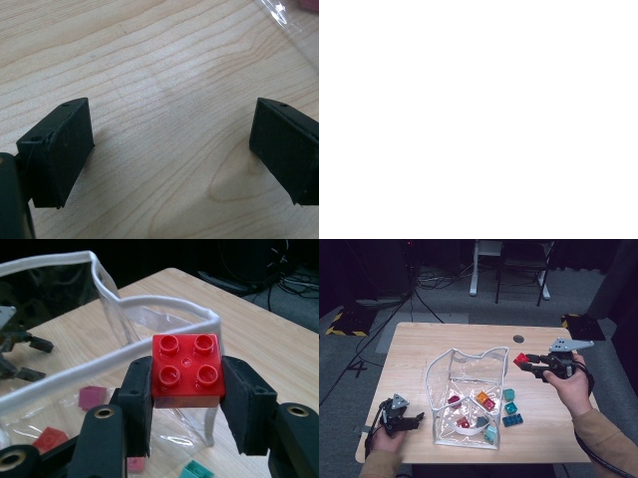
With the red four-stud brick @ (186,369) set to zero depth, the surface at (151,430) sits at 22.2 cm.
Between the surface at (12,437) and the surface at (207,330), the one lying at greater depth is the surface at (12,437).
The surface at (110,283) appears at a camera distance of 26.5 cm.
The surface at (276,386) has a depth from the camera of 35.4 cm.
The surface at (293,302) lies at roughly 154.6 cm from the camera.
